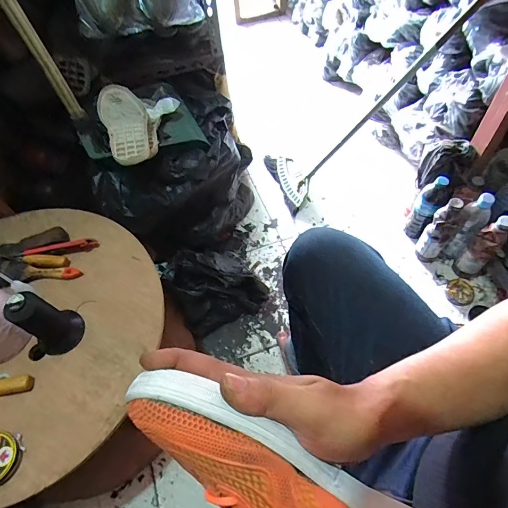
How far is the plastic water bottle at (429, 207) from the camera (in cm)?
96.3
